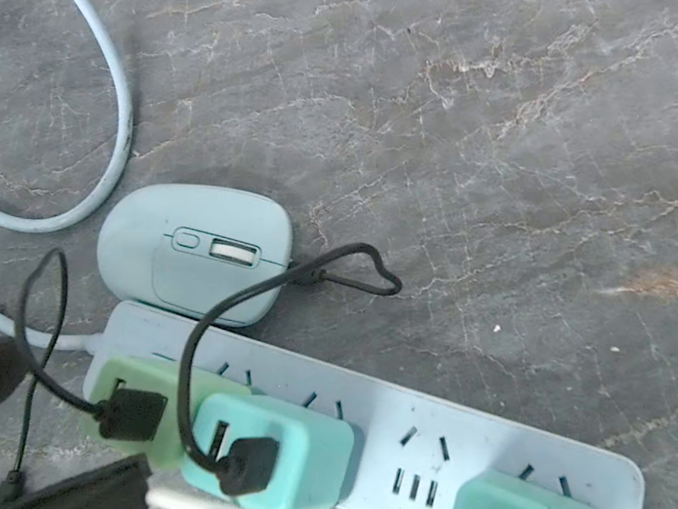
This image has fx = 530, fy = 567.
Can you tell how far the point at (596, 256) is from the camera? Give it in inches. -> 8.0
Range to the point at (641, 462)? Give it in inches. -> 6.9
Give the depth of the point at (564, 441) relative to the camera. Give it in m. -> 0.166
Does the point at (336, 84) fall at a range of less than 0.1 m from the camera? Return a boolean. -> false
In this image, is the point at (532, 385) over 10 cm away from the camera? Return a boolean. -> true
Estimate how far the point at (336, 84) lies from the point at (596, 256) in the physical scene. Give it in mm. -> 158
